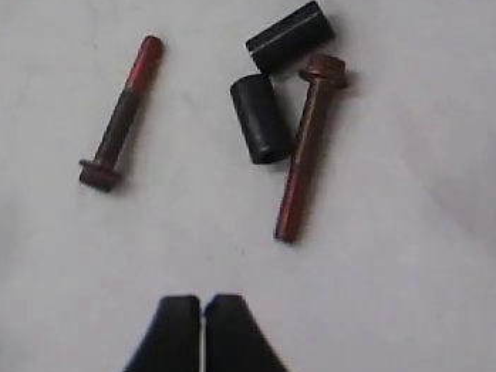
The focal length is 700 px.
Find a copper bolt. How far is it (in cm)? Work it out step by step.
Pixel: (326, 71)
Opposite edges: (297, 239), (326, 56)
Size in pixels = sqrt((326 - 297)**2 + (239 - 56)**2) = 185 px
Real size ~ 7.4 cm
Depth = focal length * real size / size in pixels = 700 * 7.4 / 185 = 28.0 cm
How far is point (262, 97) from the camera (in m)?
0.286
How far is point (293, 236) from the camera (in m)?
0.270
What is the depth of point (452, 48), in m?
0.277
